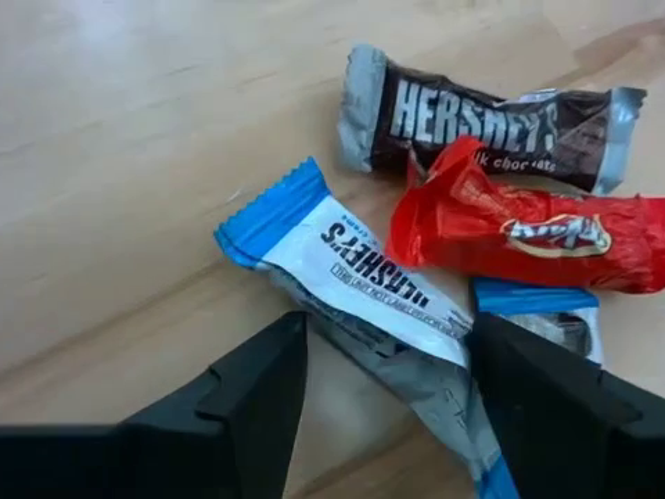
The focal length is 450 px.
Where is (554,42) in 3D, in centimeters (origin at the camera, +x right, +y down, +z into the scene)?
(7.5, -7.0, 14.8)

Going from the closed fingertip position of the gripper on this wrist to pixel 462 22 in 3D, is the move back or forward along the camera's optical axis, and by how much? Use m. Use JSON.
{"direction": "forward", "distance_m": 0.034}

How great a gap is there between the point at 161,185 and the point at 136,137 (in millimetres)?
14

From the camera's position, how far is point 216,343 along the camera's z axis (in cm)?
10.4

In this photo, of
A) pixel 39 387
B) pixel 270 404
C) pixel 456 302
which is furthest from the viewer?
pixel 456 302

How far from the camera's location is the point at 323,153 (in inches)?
4.78

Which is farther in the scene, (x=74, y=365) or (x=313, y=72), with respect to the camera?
(x=313, y=72)

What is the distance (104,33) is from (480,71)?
0.353 feet

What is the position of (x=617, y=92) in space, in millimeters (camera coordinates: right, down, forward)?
(84, -46, 128)

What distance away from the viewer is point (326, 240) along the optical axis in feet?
0.342

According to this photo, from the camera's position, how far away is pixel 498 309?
11.4cm

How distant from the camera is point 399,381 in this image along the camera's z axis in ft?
0.344

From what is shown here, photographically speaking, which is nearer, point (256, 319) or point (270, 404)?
point (270, 404)

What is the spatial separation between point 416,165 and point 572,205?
0.044 m

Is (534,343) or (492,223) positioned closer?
(534,343)

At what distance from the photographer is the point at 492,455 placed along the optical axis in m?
0.102

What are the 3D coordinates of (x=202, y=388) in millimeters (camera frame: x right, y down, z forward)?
(-19, 21, 68)

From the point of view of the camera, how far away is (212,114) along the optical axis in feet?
0.389

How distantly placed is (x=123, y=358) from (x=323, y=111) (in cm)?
8.0

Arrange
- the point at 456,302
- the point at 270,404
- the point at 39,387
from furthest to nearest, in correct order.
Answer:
1. the point at 456,302
2. the point at 39,387
3. the point at 270,404

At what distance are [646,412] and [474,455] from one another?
5.0 cm

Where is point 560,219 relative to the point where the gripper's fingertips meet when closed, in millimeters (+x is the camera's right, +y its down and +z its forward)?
(44, -28, 4)

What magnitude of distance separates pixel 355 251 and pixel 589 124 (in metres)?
0.081

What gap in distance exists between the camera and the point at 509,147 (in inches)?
4.77

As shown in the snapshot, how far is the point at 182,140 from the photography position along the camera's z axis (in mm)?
115

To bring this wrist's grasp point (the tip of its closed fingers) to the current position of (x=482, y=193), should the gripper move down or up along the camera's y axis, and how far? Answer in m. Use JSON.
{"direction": "up", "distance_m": 0.034}

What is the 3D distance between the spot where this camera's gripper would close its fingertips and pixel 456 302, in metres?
0.021
